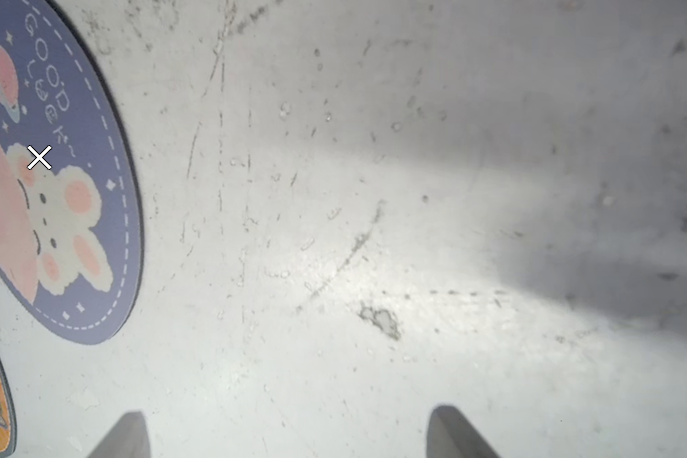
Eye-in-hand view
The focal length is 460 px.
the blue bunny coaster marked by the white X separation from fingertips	190 mm
